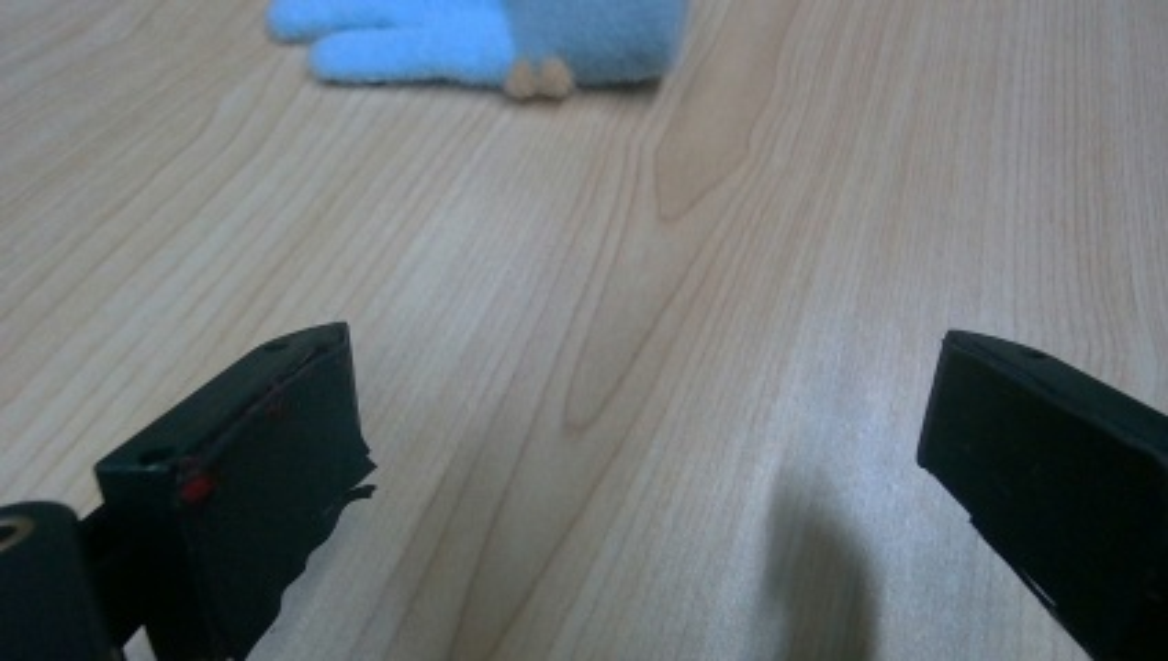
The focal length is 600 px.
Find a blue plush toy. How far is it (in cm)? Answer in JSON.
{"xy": [530, 48], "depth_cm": 16.1}
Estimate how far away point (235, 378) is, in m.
0.072
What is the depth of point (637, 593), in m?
0.103
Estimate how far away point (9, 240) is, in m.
0.143
